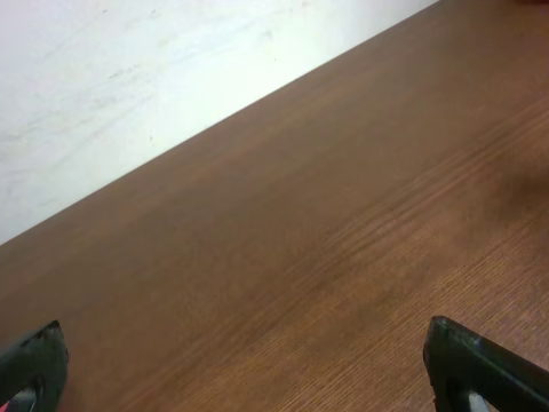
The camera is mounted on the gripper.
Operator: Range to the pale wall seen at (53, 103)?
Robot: ~0.508 meters
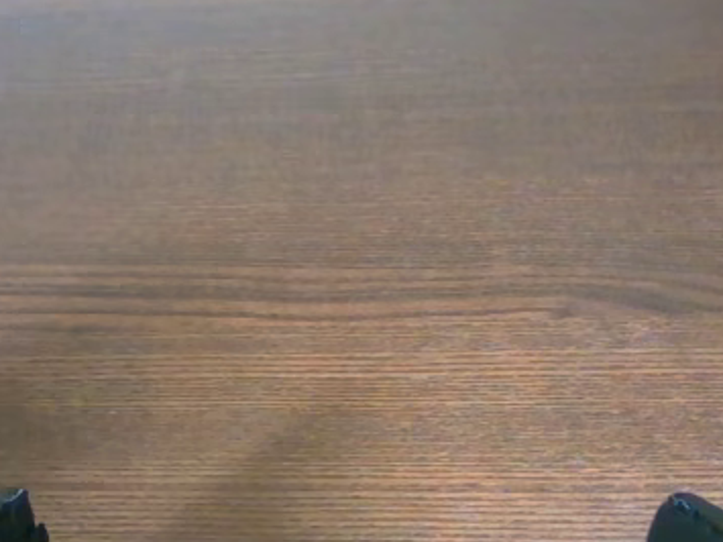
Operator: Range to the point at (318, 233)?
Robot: ~0.301 meters
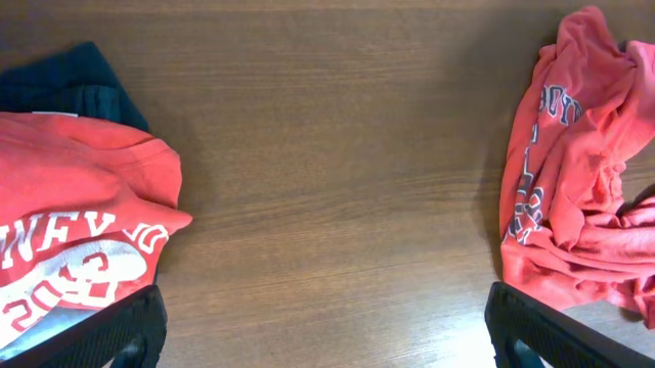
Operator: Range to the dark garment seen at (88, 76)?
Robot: ~0.353 meters
